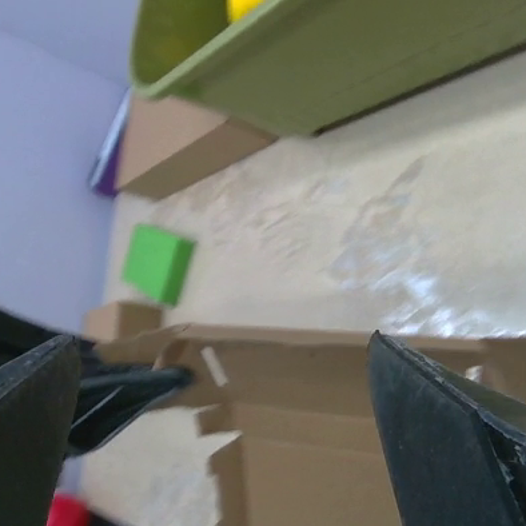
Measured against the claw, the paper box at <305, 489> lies right.
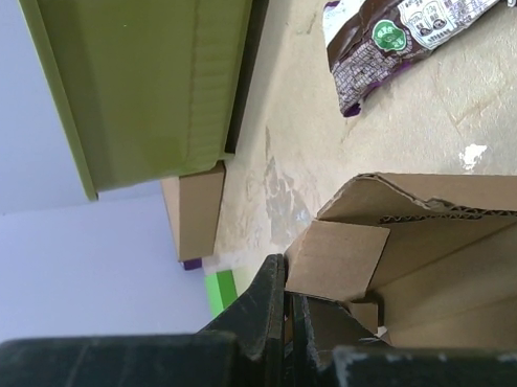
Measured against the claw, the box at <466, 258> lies right.
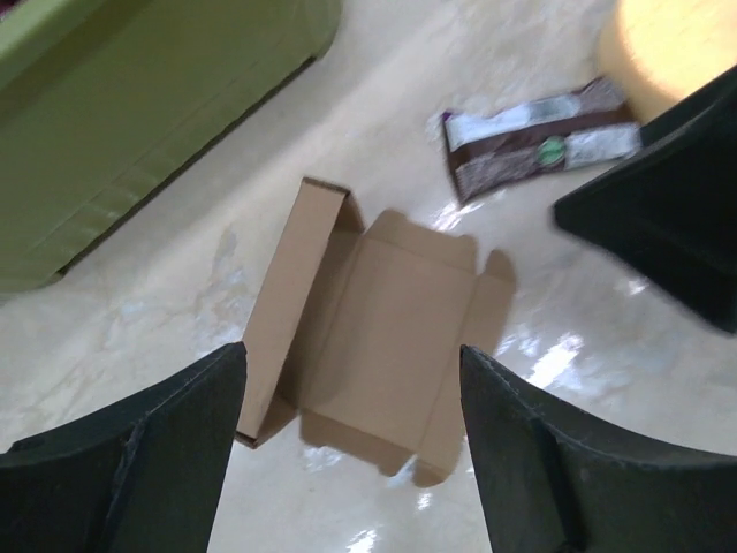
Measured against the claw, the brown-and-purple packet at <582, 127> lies right.
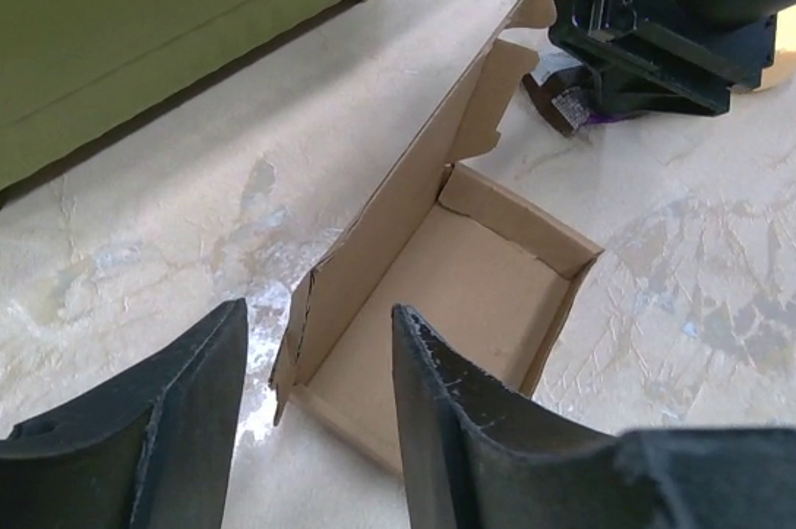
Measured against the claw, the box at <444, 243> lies right.
